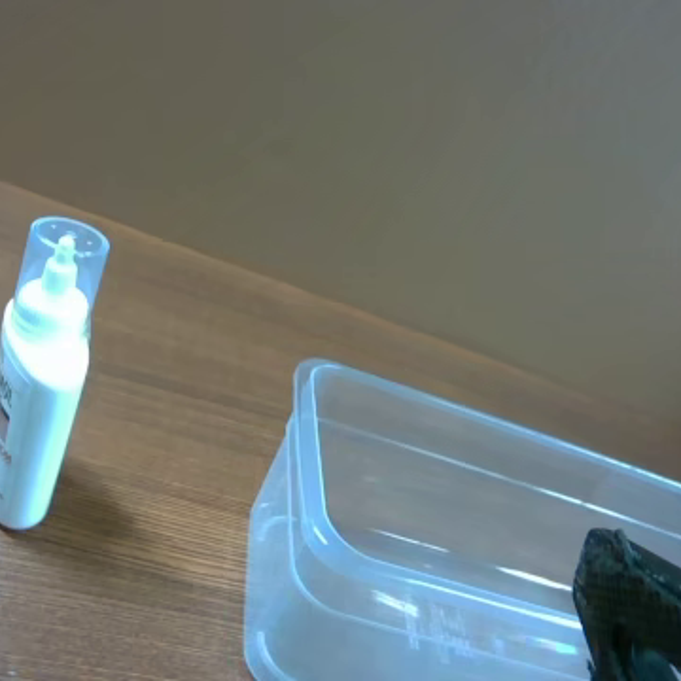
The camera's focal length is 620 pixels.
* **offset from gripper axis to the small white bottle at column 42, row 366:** left: 9 centimetres; down: 4 centimetres
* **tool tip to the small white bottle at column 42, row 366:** 17 centimetres
